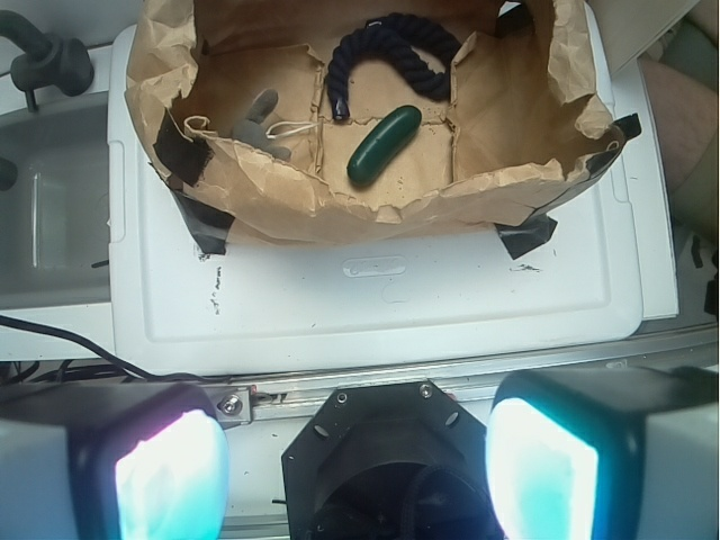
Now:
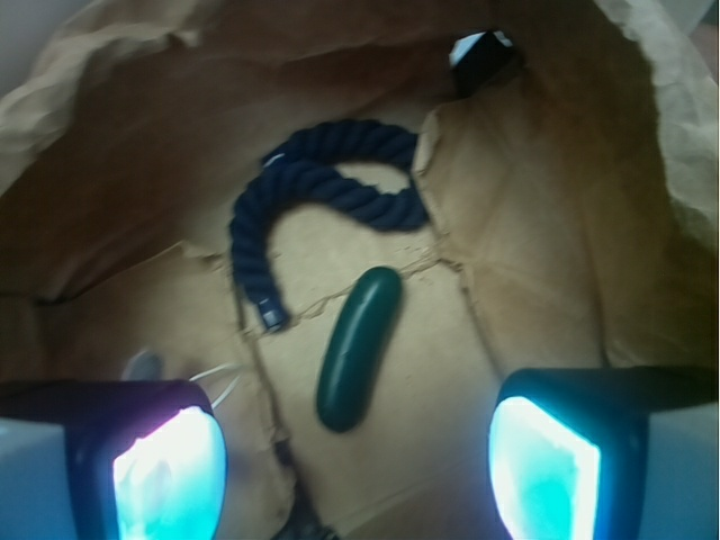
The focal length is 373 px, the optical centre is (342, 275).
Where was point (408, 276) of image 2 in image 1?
[424, 124]
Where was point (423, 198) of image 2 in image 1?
[450, 80]
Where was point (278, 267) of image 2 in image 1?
[351, 89]
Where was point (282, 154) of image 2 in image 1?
[381, 23]
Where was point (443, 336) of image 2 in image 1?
[429, 163]
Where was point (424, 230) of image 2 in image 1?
[443, 103]
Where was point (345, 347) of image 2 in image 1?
[377, 138]
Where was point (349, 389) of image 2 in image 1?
[369, 162]
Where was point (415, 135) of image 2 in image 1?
[461, 45]
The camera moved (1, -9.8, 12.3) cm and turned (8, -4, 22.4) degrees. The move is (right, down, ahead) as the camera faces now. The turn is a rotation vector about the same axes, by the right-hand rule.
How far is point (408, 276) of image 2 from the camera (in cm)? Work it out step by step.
Match in image 1: (424, 124)
Lens distortion: small
Corrected for the turn = (424, 124) rotated by (-8, 4, -22.4) degrees = (394, 156)
Disparity in y = 156 - 276 = -120 px
Pixels from centre = 156 - 275 = -119 px
Depth = (focal length · move down - pixels from centre · move ahead) / disparity = (373 · (-9.8) - (-119) · 12.3) / (-120) = (-3655.4 - (-1463.7)) / (-120) = -2191.7 / (-120) = 18.3 cm
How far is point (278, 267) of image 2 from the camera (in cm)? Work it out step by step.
Match in image 1: (351, 89)
Lens distortion: small
Corrected for the turn = (351, 89) rotated by (-8, 4, -22.4) degrees = (317, 154)
Disparity in y = 154 - 267 = -113 px
Pixels from centre = 154 - 275 = -121 px
Depth = (focal length · move down - pixels from centre · move ahead) / disparity = (373 · (-9.8) - (-121) · 12.3) / (-113) = (-3655.4 - (-1488.3)) / (-113) = -2167.1 / (-113) = 19.2 cm
